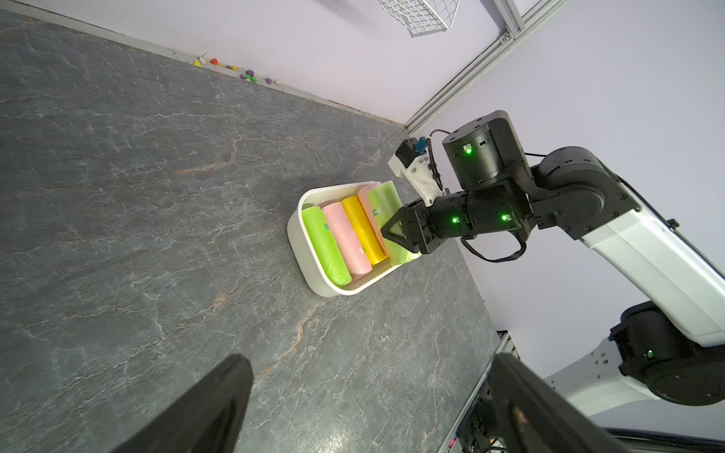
| the yellow roll at (x=351, y=203) left/right of gripper | Left. |
| required lateral move for the white storage box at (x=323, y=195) | Left. |
| gripper tip distance to the pink roll at (x=358, y=265) | 0.323 m. |
| jaw tips to the white storage box forward along the gripper's pointing direction | 0.324 m. |
| fingertip approach offset of the yellow roll at (x=351, y=203) | 0.352 m. |
